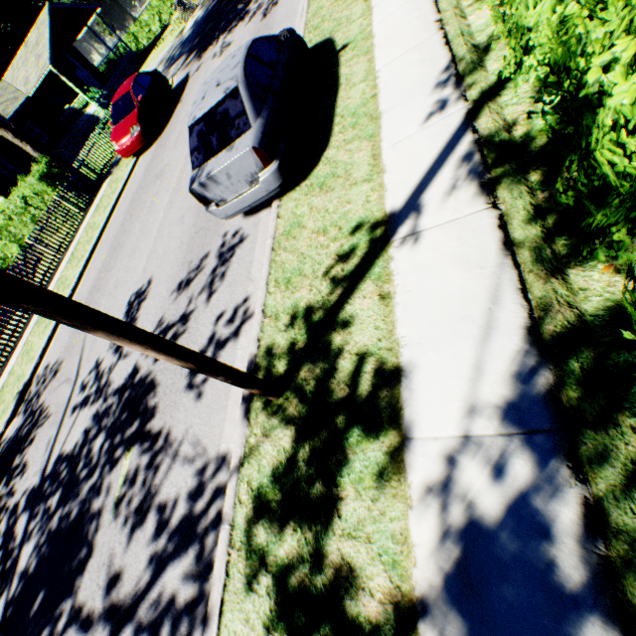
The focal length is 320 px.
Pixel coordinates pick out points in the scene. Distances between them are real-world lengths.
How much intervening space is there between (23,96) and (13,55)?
22.3m

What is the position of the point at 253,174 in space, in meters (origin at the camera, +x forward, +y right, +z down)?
(5.09, -1.03, -2.30)

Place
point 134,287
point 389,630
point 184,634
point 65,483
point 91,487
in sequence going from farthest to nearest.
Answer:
1. point 134,287
2. point 65,483
3. point 91,487
4. point 184,634
5. point 389,630

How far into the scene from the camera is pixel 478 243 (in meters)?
3.19

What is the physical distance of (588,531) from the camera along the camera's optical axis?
196 cm

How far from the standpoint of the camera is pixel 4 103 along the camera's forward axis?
2792cm

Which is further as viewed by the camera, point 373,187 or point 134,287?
point 134,287

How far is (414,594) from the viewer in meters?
2.29

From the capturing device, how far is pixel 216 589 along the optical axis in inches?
124

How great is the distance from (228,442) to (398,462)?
2291 mm

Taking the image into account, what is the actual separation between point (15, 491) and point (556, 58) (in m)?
10.9

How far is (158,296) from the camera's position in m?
6.93

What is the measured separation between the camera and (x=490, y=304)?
9.43 feet

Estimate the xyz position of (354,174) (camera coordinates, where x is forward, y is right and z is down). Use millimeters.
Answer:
(4781, 545, -2159)

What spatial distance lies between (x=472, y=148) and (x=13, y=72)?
45.7 meters

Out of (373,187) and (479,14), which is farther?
(479,14)

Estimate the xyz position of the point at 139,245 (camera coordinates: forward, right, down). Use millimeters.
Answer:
(8984, -5040, -2036)

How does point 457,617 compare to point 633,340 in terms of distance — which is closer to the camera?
point 457,617

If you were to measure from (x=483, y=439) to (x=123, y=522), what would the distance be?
16.0 ft

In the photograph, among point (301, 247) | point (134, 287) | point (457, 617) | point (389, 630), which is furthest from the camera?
point (134, 287)

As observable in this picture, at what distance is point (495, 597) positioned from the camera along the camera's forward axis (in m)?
2.06

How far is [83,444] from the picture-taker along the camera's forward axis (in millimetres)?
5969

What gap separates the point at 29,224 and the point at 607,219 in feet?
72.5
